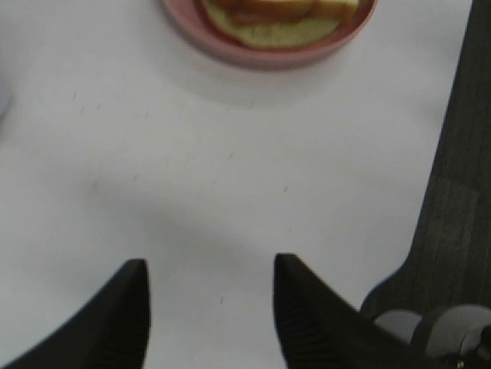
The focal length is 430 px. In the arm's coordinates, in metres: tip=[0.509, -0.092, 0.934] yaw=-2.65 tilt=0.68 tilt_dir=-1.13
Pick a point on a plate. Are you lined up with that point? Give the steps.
Plate: at (269, 52)
Going straight down, the gripper lands at: (192, 320)
Error right in the picture ≈ 0.060 m
Error up in the picture ≈ 0.220 m
Picture right, in the arm's axes = (cos(yaw), sin(yaw)) = (cos(-2.65), sin(-2.65)) = (-0.882, -0.472)
Picture up, in the arm's axes = (-sin(yaw), cos(yaw)) = (0.472, -0.882)
Move = error right * picture right + error up * picture up = 0.060 * (-0.882, -0.472) + 0.220 * (0.472, -0.882) = (0.051, -0.222) m
New position = tip + move = (0.509, -0.092) + (0.051, -0.222) = (0.560, -0.314) m
Distance to move = sqrt(0.051^2 + (-0.222)^2) = 0.228 m
Lined up (within 0.02 m)? 0.228 >= 0.02, so no
